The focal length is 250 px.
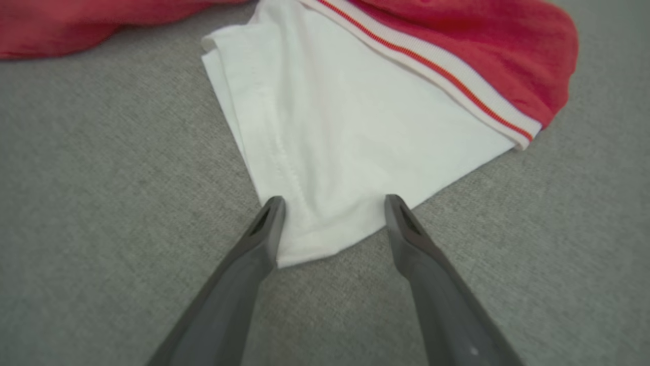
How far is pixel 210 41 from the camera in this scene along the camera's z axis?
0.114m

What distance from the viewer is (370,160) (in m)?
0.110

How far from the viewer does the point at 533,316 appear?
9.7 centimetres

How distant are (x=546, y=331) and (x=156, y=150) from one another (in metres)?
0.180

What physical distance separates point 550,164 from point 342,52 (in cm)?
11.7

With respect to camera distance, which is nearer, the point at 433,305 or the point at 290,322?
the point at 433,305

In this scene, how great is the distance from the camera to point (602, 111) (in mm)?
141

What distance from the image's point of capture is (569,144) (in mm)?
128

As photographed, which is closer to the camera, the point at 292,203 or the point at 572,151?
the point at 292,203

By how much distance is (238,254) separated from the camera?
0.077 metres

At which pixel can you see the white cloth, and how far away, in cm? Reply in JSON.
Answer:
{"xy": [356, 127], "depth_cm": 11.2}

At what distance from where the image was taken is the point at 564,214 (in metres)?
0.113

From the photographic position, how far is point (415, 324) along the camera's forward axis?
0.307 ft

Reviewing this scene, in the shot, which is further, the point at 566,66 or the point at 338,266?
the point at 566,66

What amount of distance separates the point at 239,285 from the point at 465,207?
96mm

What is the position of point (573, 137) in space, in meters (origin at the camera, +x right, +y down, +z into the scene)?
(0.134, -0.024, 0.130)

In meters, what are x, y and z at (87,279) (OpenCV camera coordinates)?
(-0.095, 0.039, 0.095)

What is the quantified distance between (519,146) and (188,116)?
6.18 inches
